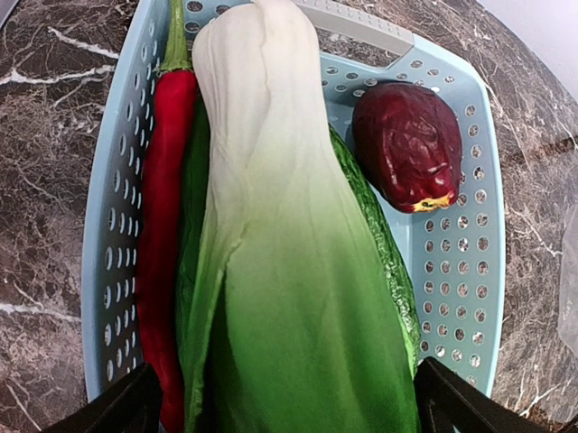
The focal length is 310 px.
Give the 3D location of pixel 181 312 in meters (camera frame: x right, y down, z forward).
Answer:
(-0.051, 0.049, 0.148)

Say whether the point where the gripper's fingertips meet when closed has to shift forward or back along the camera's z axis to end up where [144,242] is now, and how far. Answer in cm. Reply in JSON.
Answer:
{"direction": "forward", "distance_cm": 4.8}

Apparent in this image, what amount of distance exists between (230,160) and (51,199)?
0.14 m

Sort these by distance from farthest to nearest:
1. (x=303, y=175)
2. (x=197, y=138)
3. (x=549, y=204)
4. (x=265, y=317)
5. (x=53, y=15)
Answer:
(x=549, y=204) > (x=53, y=15) > (x=197, y=138) > (x=303, y=175) > (x=265, y=317)

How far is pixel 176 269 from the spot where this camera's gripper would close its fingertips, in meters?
0.08

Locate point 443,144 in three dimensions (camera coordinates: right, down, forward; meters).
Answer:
(0.092, -0.041, 0.156)

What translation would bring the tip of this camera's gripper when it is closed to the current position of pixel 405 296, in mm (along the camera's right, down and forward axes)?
(78, -3, 95)

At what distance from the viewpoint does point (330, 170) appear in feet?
0.32

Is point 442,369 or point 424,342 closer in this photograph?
point 442,369

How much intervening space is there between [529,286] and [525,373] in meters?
0.12

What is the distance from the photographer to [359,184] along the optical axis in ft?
0.60

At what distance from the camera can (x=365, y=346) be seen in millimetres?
67

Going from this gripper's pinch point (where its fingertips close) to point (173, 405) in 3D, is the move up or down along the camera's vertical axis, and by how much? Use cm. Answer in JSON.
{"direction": "down", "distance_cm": 4.7}

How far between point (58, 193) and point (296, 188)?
0.521 ft

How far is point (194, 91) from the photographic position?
12.8cm

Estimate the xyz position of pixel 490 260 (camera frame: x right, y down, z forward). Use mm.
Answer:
(126, 26, 156)

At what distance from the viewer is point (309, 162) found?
0.10 meters

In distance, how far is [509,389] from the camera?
265mm

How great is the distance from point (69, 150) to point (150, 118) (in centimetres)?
6.7

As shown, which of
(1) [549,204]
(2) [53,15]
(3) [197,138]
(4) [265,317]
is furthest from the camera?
(1) [549,204]

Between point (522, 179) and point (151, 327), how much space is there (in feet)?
1.34

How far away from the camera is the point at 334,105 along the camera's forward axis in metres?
0.21

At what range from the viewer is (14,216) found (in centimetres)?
14.6

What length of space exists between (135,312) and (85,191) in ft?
0.27

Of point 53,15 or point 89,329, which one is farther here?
point 53,15

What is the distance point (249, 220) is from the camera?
0.08m

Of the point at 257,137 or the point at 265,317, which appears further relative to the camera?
the point at 257,137
